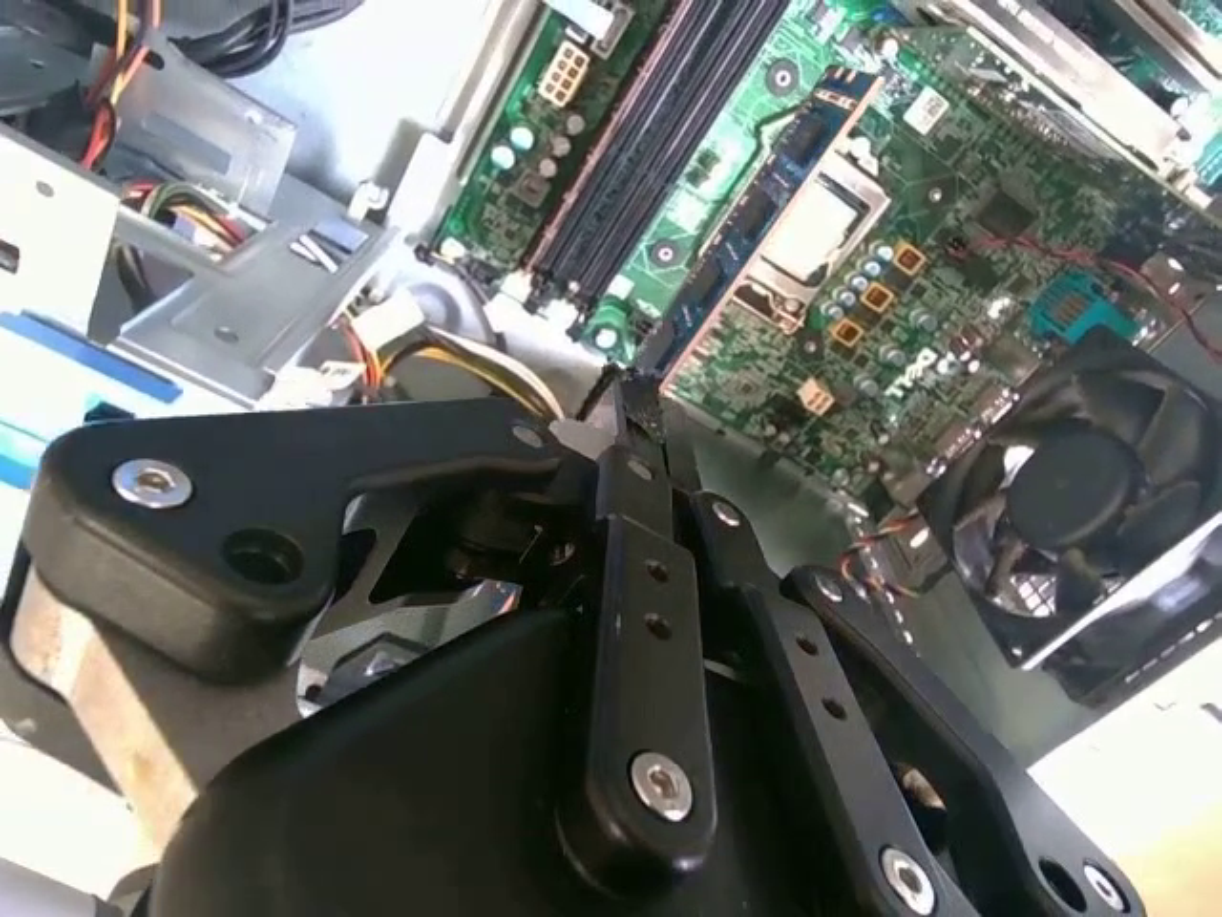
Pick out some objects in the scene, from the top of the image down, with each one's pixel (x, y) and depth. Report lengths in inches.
1. black cable: [268, 39], 10.0 in
2. colored cable bundle: [125, 60], 8.9 in
3. black memory slot: [653, 142], 10.9 in
4. colored cable bundle: [182, 199], 9.9 in
5. green motherboard: [990, 232], 11.7 in
6. black cable: [128, 272], 8.3 in
7. silver metal bracket: [245, 318], 8.1 in
8. colored cable bundle: [505, 373], 12.9 in
9. black cooling fan: [1108, 459], 9.4 in
10. colored cable bundle: [852, 554], 12.7 in

